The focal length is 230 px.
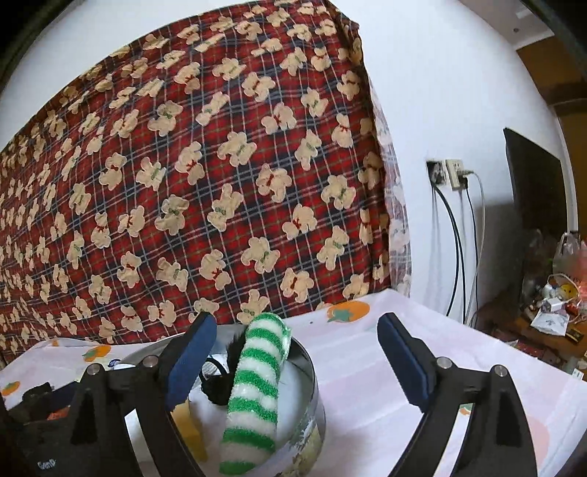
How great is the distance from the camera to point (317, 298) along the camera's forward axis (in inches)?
18.76

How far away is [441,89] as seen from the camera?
1.568 feet

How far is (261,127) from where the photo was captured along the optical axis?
38.2 cm

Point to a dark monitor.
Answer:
[536, 198]

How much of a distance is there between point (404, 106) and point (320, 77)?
0.825ft

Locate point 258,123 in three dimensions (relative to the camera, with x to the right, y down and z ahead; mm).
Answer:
(-73, -250, 379)

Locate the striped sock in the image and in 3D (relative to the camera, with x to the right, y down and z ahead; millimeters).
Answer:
(257, 378), at (-34, 109, 173)

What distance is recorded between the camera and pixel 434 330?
0.290 meters

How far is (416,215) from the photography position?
1.675ft

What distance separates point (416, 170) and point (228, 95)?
480 millimetres

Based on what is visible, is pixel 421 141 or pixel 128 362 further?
pixel 421 141

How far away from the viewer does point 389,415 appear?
0.557ft

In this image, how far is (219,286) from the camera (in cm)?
42.4

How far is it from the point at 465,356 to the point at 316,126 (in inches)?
19.33

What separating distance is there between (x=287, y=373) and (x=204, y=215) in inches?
12.08

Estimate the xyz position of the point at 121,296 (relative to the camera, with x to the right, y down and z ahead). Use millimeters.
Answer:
(-373, 93, 371)

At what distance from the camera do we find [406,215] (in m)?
0.438

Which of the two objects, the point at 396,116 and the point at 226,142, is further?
the point at 396,116

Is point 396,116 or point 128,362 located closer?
point 128,362
